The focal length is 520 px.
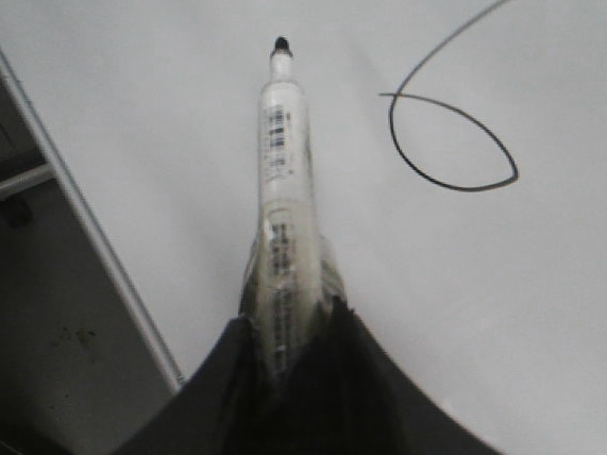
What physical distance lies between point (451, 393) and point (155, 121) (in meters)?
0.220

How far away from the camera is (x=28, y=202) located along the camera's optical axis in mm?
1050

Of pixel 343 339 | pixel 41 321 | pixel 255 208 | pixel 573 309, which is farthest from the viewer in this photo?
pixel 41 321

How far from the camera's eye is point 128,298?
0.358 meters

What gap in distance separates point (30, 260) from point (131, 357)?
27.8 centimetres

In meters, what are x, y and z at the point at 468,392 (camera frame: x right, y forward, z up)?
(0.067, 0.217, -0.067)

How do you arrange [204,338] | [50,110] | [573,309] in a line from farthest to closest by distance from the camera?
[50,110], [204,338], [573,309]

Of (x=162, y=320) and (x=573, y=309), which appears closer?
(x=573, y=309)

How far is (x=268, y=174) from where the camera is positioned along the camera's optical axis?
5.32 inches

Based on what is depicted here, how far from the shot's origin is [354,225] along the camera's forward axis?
0.780 ft

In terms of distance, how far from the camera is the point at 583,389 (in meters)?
0.190

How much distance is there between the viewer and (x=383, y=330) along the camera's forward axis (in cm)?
23.8

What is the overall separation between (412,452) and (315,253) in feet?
0.210

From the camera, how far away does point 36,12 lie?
364mm

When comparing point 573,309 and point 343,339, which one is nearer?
point 343,339

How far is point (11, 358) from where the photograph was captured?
0.937 m

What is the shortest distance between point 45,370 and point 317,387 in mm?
995

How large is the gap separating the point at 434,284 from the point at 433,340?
0.96 inches

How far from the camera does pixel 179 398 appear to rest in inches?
3.26

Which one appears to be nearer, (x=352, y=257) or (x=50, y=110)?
(x=352, y=257)

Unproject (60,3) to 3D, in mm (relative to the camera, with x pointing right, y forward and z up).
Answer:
(-163, 346, 150)

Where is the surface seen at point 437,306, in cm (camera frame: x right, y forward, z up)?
(5.5, 21.9, -3.3)

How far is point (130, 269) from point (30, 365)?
0.724 meters
